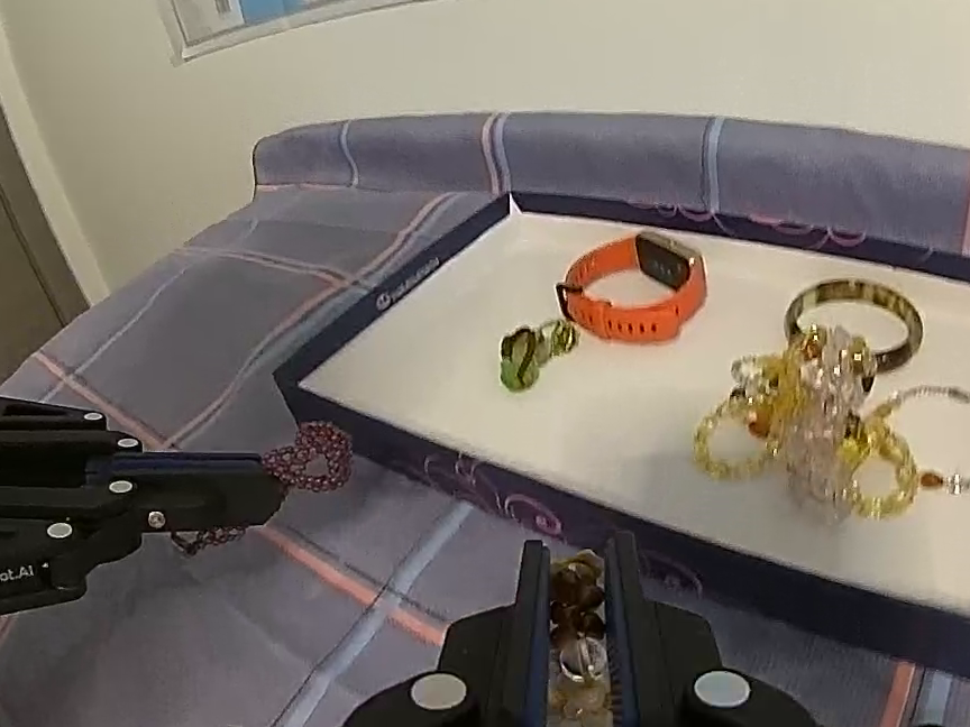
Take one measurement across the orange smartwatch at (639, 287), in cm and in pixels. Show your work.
Real size ≈ 6.8 cm
Edges: (557, 287), (705, 287)
Apparent size = 705 − 557 = 148 px
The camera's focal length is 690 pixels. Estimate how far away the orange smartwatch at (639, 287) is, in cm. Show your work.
Depth = focal length × real size ÷ apparent size = 690 × 6.8 ÷ 148 = 31.7 cm
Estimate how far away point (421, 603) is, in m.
0.219
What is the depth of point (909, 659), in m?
0.169
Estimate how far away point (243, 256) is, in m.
0.452
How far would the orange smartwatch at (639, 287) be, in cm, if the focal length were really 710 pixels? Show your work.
Depth = focal length × real size ÷ apparent size = 710 × 6.8 ÷ 148 = 32.6 cm
